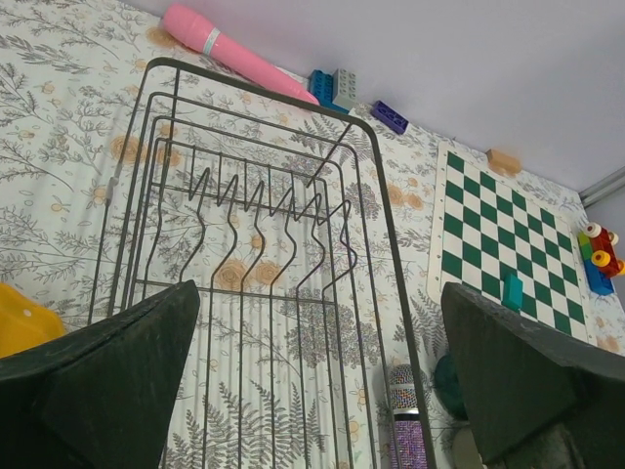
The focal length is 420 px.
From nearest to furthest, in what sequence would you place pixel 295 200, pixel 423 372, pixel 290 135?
pixel 423 372
pixel 295 200
pixel 290 135

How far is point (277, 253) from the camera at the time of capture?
0.488 metres

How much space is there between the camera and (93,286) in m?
0.384

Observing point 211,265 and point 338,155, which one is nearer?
point 211,265

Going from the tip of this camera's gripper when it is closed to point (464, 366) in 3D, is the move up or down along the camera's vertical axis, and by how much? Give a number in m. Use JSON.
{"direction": "down", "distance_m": 0.019}

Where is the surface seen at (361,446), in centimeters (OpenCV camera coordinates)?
(5.0, 21.4, 41.9)

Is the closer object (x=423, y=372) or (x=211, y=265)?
(x=211, y=265)

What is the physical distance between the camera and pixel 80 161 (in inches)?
17.21

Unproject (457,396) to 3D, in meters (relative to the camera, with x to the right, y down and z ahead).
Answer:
(0.165, 0.184, 0.469)

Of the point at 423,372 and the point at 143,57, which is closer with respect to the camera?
the point at 423,372

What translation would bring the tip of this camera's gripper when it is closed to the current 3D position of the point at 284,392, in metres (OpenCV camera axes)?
(-0.029, 0.135, 0.263)

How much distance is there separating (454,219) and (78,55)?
22.06 inches

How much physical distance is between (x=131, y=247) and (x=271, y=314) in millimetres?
153

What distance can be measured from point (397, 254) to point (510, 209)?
0.436 meters

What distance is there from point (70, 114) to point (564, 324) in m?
0.748

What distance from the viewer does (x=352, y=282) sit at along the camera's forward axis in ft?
1.533

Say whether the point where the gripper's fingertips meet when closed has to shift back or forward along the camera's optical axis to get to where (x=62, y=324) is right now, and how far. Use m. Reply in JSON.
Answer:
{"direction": "forward", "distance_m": 0.191}

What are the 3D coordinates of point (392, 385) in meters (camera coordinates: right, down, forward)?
(0.083, 0.157, 0.432)

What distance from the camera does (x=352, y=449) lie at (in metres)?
0.410

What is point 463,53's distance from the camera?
627 millimetres

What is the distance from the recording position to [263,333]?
432 millimetres

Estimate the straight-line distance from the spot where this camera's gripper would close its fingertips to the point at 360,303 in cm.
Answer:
36.6

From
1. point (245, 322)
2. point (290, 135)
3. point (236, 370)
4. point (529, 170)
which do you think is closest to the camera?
point (236, 370)

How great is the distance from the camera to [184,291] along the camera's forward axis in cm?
13.6

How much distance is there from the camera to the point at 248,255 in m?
0.469

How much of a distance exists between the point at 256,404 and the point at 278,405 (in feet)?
0.075

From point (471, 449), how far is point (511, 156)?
1.897 ft
